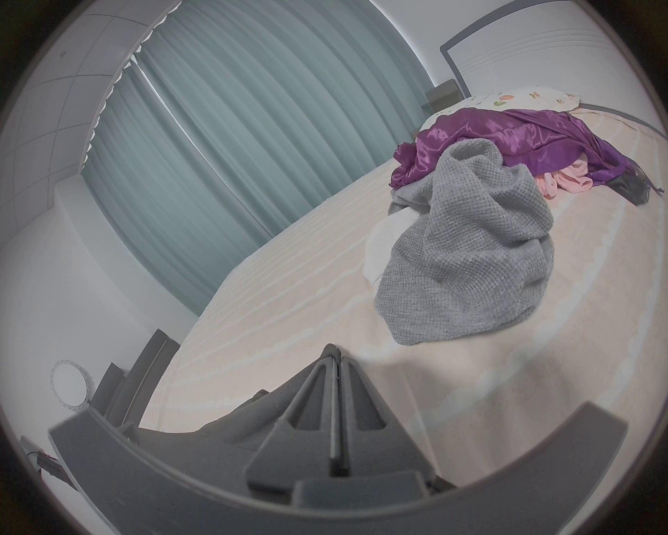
Measured from the camera, the spot at (443, 310) is 5 inches away.
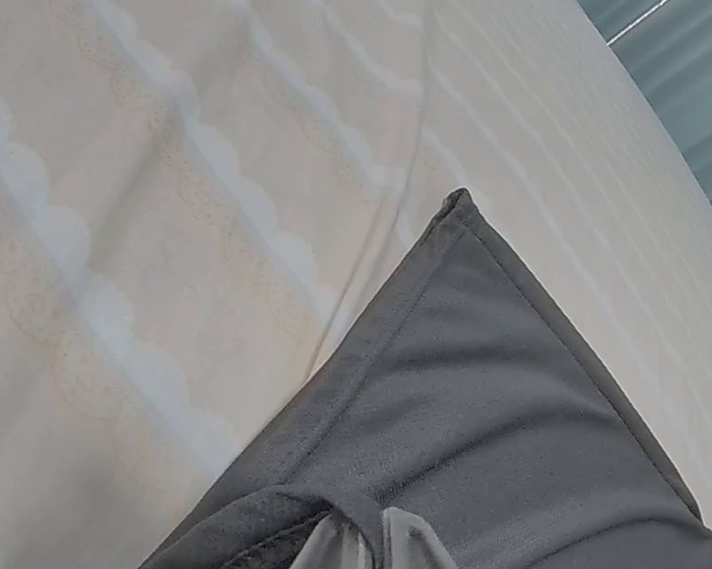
Measured from the camera, the spot at (314, 276) is 8 inches away.
